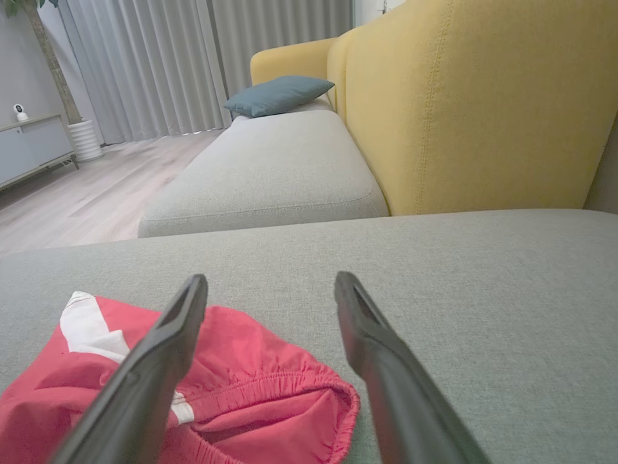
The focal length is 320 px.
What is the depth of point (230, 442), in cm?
19.1
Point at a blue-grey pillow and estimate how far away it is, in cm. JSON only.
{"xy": [281, 94], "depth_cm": 161.4}
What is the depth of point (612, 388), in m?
0.20
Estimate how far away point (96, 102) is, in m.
3.74
